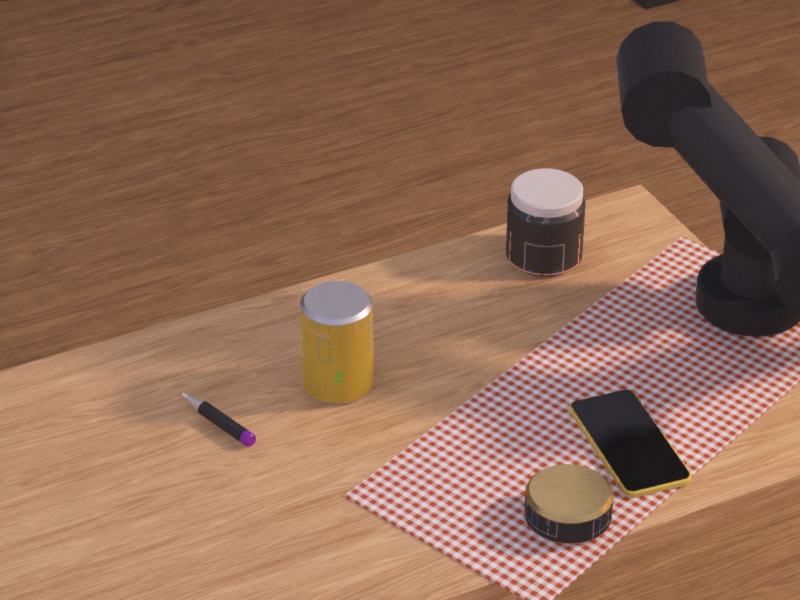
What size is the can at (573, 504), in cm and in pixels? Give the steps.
Physical span: about 8.3 cm
Endpoints: (525, 504), (612, 504)
Apparent span = 612 - 525 = 87 px
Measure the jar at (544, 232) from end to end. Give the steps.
Physical span: about 11.9 cm
Endpoints: (543, 276), (547, 169)
Apparent span = sqrt((547 - 543)^2 + (276 - 169)^2) = 107 px
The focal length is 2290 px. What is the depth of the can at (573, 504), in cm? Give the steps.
Distance from the camera = focal length * physical span / apparent span = 2290 * 8.3 / 87 = 218.5 cm
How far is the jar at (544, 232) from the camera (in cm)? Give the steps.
Distance from the camera = focal length * physical span / apparent span = 2290 * 11.9 / 107 = 254.7 cm
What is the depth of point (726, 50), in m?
4.730
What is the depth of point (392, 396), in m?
2.381
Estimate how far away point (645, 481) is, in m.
2.258
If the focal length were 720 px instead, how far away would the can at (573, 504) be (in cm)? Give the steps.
Distance from the camera = focal length * physical span / apparent span = 720 * 8.3 / 87 = 68.7 cm
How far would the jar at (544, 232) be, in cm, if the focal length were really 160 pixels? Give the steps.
Distance from the camera = focal length * physical span / apparent span = 160 * 11.9 / 107 = 17.8 cm
